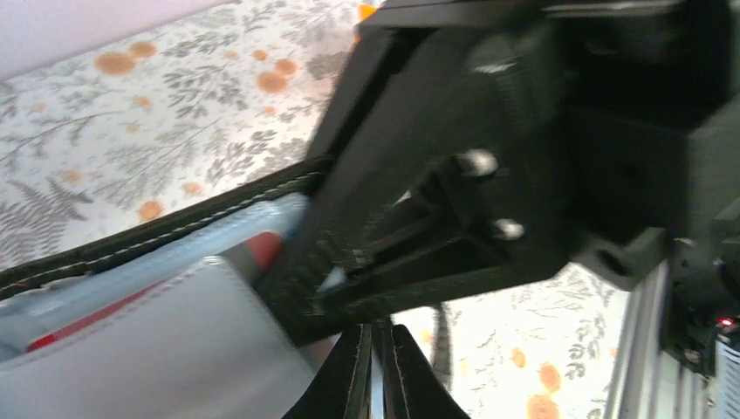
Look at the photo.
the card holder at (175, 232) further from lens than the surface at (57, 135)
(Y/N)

N.

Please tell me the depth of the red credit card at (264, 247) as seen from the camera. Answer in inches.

About 3.4 inches.

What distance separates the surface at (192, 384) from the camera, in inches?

Roughly 3.6 inches from the viewpoint.

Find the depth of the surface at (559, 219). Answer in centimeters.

Its depth is about 8.6 centimeters.

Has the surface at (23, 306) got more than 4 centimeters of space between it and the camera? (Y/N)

Y.

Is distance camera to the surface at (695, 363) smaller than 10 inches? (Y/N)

N.

